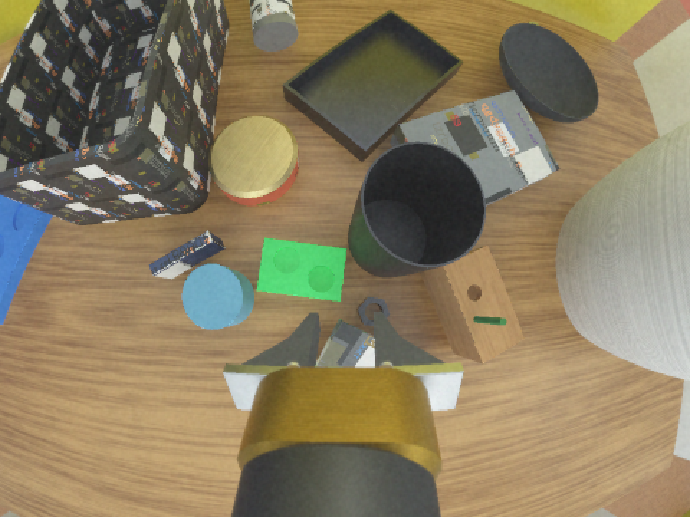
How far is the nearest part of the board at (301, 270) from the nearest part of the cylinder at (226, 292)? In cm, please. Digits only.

0.4

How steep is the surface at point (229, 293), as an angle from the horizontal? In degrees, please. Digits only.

0

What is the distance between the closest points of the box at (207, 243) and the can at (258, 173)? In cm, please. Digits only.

3.8

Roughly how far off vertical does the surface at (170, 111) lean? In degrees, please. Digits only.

0

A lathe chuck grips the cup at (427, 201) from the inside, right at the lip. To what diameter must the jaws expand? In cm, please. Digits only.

7.9

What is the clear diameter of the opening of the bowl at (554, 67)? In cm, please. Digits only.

14.7

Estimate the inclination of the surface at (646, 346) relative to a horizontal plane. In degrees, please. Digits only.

85

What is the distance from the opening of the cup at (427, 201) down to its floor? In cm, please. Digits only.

11.8

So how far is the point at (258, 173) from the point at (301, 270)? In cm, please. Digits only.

9.6

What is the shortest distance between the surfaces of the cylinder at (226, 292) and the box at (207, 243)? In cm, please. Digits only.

1.6

